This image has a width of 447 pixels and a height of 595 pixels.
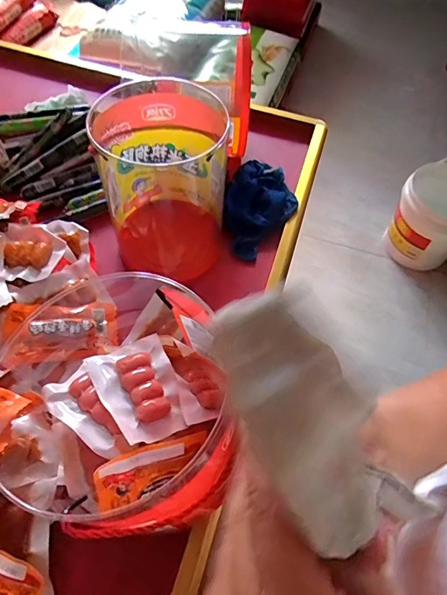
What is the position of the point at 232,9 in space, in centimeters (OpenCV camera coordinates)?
(4.4, -135.6, 193.0)

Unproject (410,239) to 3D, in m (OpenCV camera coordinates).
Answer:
(0.620, -0.194, 1.361)

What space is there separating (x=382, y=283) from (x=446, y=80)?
1.584 m

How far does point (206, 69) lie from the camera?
62.04 inches

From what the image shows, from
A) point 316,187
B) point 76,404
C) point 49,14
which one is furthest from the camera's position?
point 49,14

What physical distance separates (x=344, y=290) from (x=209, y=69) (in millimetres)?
987

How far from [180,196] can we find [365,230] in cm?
119.9

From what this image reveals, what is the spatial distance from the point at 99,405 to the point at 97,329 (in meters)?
0.127

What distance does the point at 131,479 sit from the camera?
1.051 ft

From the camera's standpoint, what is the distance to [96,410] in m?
0.332

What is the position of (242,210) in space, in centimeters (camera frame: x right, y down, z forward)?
(2.6, -11.8, 55.3)

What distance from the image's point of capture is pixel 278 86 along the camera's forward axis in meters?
1.646

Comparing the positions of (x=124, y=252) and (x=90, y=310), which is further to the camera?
(x=124, y=252)

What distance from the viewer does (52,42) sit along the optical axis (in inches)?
71.06

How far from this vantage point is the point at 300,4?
1.888 metres

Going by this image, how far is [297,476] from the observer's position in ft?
0.441

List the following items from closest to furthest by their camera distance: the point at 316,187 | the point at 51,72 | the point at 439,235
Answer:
the point at 51,72
the point at 439,235
the point at 316,187

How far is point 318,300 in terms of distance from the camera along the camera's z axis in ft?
4.349

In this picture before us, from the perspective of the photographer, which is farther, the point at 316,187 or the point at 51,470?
the point at 316,187

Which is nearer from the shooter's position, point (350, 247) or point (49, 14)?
point (350, 247)

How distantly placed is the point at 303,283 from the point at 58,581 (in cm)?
109.8

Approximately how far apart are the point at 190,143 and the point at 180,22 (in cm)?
141.3

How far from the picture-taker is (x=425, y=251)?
4.472ft
